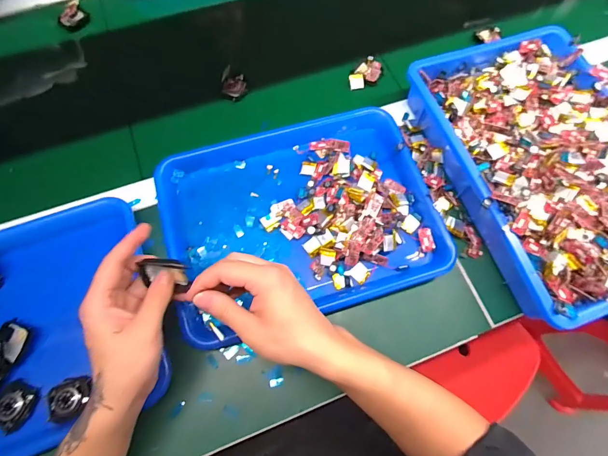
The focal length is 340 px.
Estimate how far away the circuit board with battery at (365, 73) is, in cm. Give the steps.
Edges: (379, 61), (351, 90)
True size ≈ 6.3 cm
Size in pixels = √((379 - 351)² + (90 - 61)²) = 40 px
Distance = focal length × true size / size in pixels = 340 × 6.3 / 40 = 53.5 cm
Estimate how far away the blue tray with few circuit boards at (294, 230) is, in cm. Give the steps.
Edges: (169, 257), (423, 177)
True size ≈ 34.1 cm
Size in pixels = √((423 - 169)² + (257 - 177)²) = 266 px
Distance = focal length × true size / size in pixels = 340 × 34.1 / 266 = 43.6 cm
